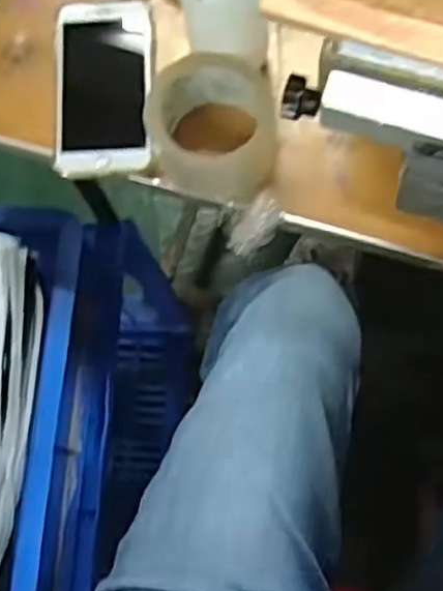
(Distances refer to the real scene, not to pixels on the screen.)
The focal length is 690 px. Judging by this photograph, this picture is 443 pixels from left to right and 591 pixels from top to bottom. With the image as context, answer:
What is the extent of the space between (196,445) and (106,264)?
323mm

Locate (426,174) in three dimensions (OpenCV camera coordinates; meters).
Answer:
(0.114, -0.067, 0.382)

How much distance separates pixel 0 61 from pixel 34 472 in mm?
352

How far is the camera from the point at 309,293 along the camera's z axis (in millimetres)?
536

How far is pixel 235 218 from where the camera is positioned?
56.7 cm

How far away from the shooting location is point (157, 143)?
0.55 m

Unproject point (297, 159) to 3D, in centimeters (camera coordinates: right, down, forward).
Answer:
(6.5, -11.2, 58.8)

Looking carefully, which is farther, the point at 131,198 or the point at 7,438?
the point at 131,198

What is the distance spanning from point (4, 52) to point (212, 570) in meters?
0.46

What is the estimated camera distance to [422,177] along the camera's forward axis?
0.39 m

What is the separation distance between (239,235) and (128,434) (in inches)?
26.33

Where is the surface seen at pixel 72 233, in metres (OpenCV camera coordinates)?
(-0.139, -0.057, 0.691)

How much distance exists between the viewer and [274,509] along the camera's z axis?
1.653 feet

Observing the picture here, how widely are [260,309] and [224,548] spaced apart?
0.597ft

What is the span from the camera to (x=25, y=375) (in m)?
0.63

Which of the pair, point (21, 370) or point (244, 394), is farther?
point (21, 370)

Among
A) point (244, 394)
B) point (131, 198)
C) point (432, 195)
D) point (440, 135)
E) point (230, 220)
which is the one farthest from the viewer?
point (131, 198)

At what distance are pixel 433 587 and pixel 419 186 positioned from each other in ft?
1.18

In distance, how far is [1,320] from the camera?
0.60m

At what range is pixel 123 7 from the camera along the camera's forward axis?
2.040 ft

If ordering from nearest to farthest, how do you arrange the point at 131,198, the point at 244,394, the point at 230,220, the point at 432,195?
the point at 432,195 → the point at 244,394 → the point at 230,220 → the point at 131,198

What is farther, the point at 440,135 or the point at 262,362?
the point at 262,362

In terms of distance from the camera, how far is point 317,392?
51.6 cm
